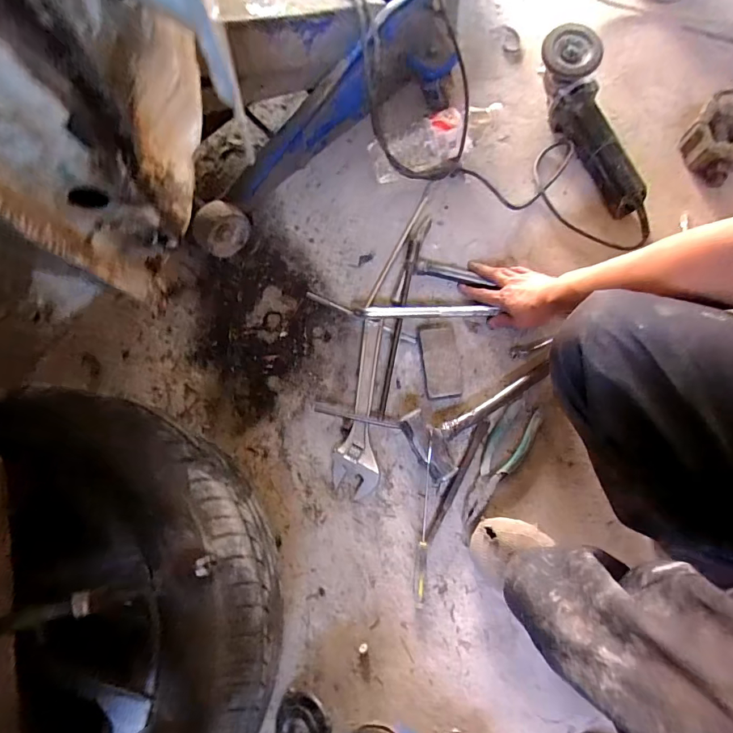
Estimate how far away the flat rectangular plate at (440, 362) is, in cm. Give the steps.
Opposite edges: (435, 322), (446, 399)
True size across the view ~ 12.0 cm
Size in pixels = sqrt((446 - 435)**2 + (399 - 322)**2) = 78 px
Focal length ~ 420 px
Depth = focal length * true size / size in pixels = 420 * 12.0 / 78 = 64.6 cm
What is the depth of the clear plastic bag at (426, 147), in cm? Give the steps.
Opposite edges: (372, 162), (503, 110)
True size across the view ~ 23.0 cm
Size in pixels = sqrt((503 - 372)**2 + (162 - 110)**2) = 141 px
Depth = focal length * true size / size in pixels = 420 * 23.0 / 141 = 68.5 cm
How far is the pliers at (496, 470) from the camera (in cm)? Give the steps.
Opposite edges: (535, 403), (466, 541)
True size across the view ~ 22.9 cm
Size in pixels = sqrt((535 - 466)**2 + (541 - 403)**2) = 154 px
Depth = focal length * true size / size in pixels = 420 * 22.9 / 154 = 62.5 cm
